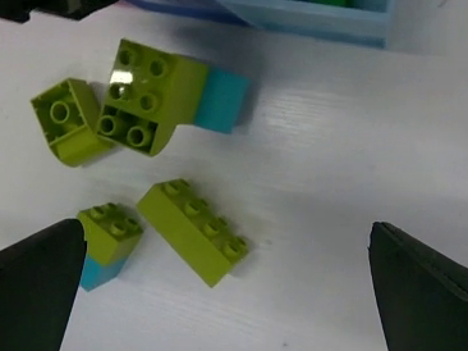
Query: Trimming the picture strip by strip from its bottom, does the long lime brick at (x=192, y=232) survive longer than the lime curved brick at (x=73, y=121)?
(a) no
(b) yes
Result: a
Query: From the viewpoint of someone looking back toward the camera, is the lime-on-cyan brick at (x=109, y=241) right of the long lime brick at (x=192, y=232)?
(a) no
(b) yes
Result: b
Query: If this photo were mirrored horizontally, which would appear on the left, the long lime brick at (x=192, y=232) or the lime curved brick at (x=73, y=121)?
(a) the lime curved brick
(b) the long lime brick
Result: b
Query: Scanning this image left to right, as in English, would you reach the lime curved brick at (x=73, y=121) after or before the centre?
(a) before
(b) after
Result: a
